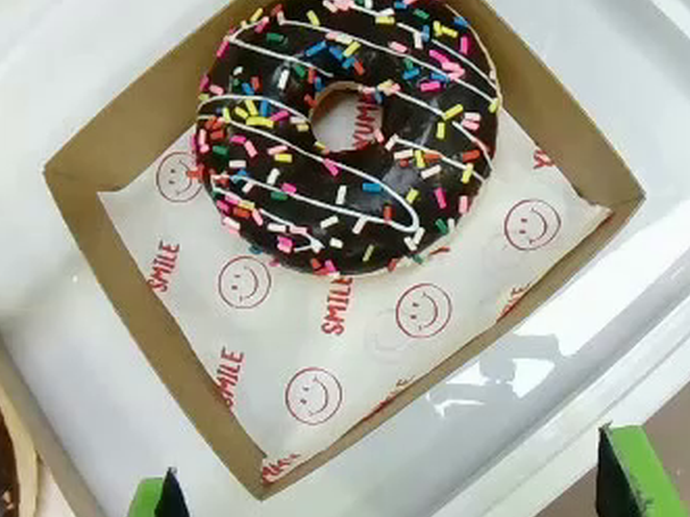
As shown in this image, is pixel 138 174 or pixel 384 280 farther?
pixel 138 174

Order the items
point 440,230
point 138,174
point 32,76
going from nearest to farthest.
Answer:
point 440,230, point 138,174, point 32,76

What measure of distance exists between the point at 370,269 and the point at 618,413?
0.084m

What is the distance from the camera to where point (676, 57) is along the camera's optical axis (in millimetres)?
219

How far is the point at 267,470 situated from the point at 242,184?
0.089 m

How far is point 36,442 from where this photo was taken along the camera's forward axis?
23.4cm

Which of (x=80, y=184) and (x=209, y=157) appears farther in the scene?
(x=80, y=184)

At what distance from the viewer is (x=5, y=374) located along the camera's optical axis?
0.800ft

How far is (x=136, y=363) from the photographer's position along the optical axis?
251 millimetres

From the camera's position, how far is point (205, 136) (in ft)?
0.724

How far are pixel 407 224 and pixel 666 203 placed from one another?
3.33 inches

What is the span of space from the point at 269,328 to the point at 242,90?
7.3 centimetres

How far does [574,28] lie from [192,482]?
197 mm

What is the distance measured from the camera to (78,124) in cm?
26.7

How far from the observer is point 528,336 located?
0.225 metres

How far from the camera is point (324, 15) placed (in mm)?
215

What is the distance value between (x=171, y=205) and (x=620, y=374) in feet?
0.498

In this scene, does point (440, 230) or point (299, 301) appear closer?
point (440, 230)

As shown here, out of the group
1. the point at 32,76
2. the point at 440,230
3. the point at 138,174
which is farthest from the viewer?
the point at 32,76

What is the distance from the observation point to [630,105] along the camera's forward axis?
0.226m

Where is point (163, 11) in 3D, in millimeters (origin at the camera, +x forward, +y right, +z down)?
(266, -68, -92)

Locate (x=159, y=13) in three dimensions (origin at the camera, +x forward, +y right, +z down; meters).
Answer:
(0.266, -0.070, -0.091)

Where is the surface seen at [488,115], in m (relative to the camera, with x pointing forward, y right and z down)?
(0.209, 0.041, -0.040)
